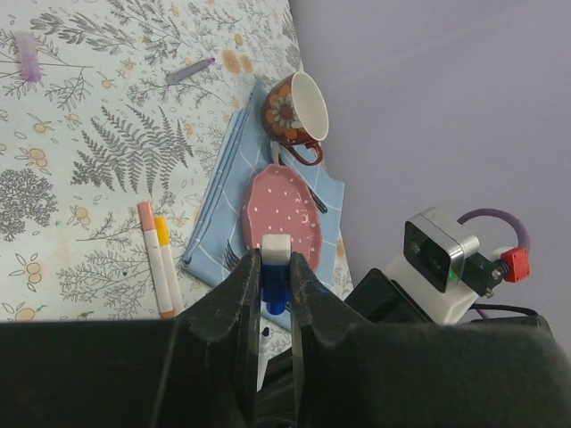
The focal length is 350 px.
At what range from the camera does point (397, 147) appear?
2.314 ft

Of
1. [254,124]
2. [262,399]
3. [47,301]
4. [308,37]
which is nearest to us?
[262,399]

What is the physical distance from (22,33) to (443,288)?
15.48 inches

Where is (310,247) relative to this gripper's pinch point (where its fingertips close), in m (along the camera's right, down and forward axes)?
(0.057, 0.034, 0.456)

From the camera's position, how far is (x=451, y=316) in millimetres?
219

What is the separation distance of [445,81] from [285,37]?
1.048 ft

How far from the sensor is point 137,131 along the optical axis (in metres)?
0.378

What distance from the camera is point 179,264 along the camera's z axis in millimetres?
393

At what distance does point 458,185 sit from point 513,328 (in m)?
0.701

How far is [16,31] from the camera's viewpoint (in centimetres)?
29.6

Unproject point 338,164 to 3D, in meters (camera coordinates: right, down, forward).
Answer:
(0.133, -0.117, 0.775)

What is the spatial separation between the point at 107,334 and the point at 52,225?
12.34 inches

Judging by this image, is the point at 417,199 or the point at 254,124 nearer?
the point at 254,124

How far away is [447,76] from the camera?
2.108 feet

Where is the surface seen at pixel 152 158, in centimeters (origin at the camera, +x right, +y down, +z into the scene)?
(-14.0, -6.5, 38.7)

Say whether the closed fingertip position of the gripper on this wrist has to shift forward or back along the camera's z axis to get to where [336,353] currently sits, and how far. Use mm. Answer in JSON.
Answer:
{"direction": "back", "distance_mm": 107}

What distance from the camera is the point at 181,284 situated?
0.391 meters

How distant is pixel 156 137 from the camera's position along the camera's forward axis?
1.302ft

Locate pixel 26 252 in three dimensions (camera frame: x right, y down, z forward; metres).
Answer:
(-0.200, 0.028, 0.274)

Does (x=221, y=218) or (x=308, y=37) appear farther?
(x=308, y=37)

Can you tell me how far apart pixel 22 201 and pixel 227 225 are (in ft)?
0.756

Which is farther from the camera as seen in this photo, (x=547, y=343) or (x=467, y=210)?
(x=467, y=210)

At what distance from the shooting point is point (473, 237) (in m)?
0.208

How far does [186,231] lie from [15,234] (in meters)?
0.170

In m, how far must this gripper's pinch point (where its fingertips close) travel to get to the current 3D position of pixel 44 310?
0.233

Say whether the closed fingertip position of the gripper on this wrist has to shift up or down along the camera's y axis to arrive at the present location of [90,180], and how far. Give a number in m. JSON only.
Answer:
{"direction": "up", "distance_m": 0.052}

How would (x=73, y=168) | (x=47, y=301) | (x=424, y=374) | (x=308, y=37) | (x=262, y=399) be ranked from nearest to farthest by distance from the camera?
(x=424, y=374) < (x=262, y=399) < (x=47, y=301) < (x=73, y=168) < (x=308, y=37)
